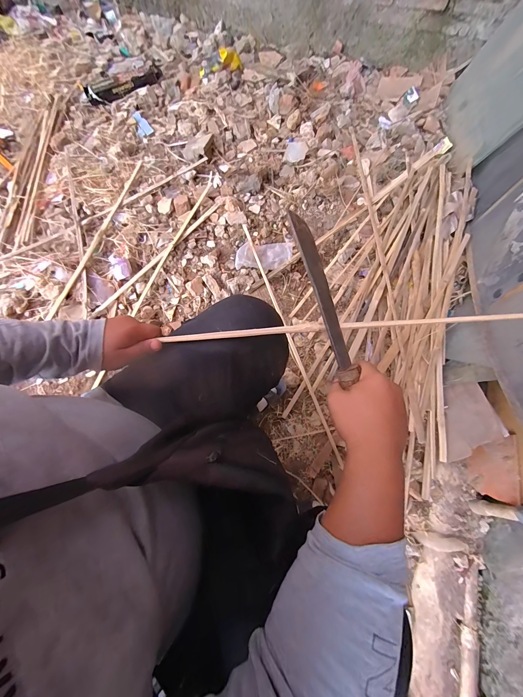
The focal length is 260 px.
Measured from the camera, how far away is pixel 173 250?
3.123ft

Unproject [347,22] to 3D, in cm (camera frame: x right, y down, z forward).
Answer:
(42.6, -160.8, 128.0)

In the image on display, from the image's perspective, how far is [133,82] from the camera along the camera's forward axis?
1288 mm

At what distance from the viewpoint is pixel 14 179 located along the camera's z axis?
1058 millimetres

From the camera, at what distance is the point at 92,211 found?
1.024 meters

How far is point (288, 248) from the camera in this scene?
0.950m

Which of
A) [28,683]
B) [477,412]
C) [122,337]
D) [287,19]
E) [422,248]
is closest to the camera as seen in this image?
[28,683]

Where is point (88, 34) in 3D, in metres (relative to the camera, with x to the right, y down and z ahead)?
(-1.001, -1.822, 1.505)

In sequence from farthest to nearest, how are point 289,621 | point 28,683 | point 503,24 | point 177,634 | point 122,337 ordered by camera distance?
point 503,24 → point 122,337 → point 177,634 → point 289,621 → point 28,683

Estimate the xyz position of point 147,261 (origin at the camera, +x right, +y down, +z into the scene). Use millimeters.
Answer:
(-417, -317, 947)

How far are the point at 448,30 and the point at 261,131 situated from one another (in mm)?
989

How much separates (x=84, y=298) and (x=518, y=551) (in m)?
1.317

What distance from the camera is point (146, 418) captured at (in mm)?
378

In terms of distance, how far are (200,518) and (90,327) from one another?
0.993ft

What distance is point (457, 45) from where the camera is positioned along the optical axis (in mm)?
1217

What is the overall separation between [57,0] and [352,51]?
6.108 ft

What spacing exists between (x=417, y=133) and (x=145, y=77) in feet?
4.439

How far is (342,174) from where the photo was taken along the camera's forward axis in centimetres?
110.7

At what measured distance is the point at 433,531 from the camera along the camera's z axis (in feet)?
2.097

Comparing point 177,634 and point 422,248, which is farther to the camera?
point 422,248

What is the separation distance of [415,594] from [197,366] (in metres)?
0.745

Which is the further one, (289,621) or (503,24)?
(503,24)

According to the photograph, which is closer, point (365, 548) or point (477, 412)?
point (365, 548)
